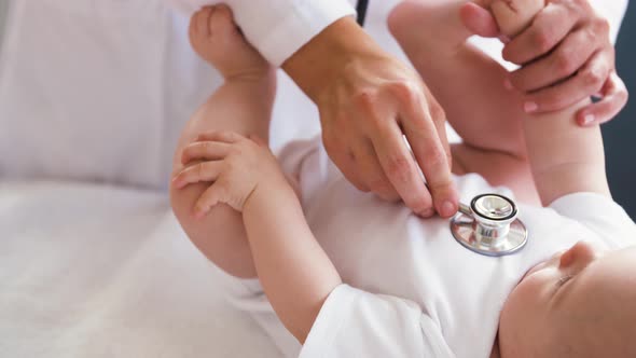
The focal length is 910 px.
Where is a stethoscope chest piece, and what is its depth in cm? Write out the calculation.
Position in the image: (489, 225)
Edge pixels: (453, 218), (527, 235)
Apparent span = √((527 - 453)² + (235 - 218)²) = 76 px
Actual span ≈ 4.5 cm
Distance from the camera = focal length · actual span / apparent span = 910 · 4.5 / 76 = 53.9 cm
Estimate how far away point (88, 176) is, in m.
0.70
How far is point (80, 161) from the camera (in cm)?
69.4
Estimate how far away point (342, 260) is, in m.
0.56
